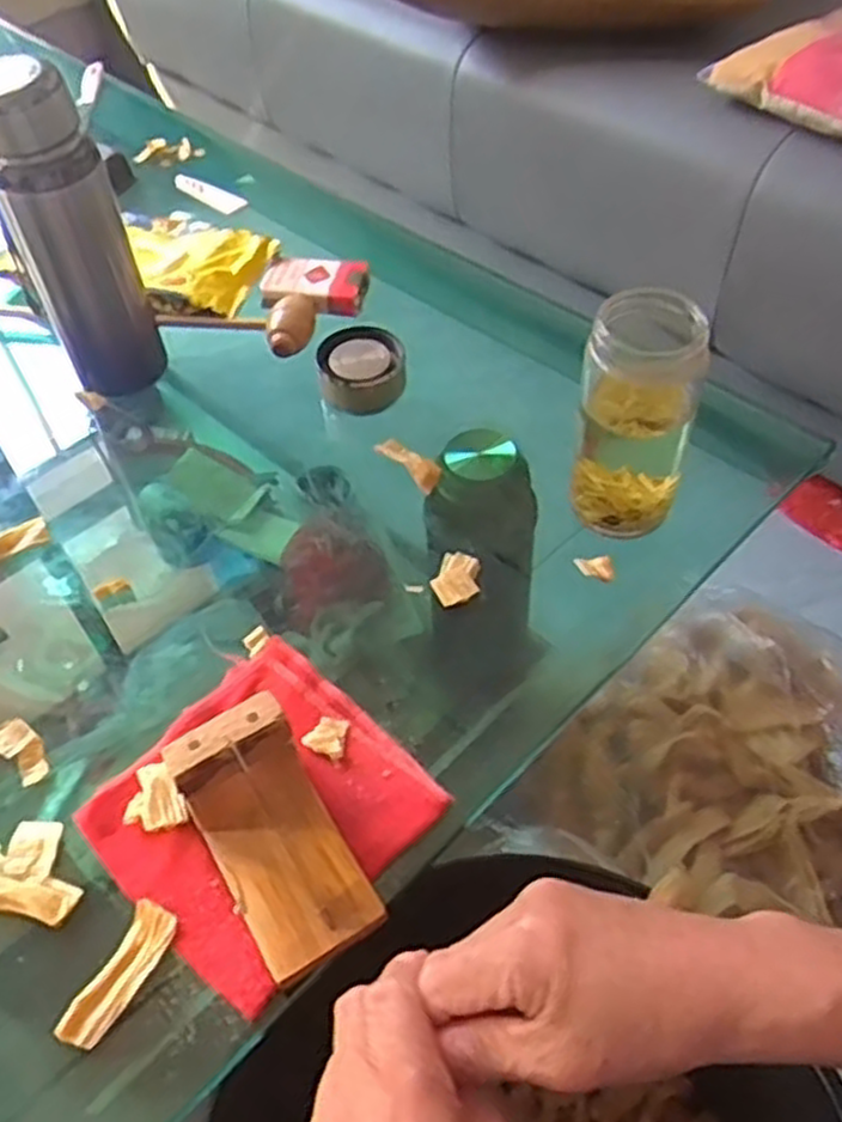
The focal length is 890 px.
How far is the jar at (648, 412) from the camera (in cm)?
55.1
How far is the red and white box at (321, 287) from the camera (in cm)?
76.0
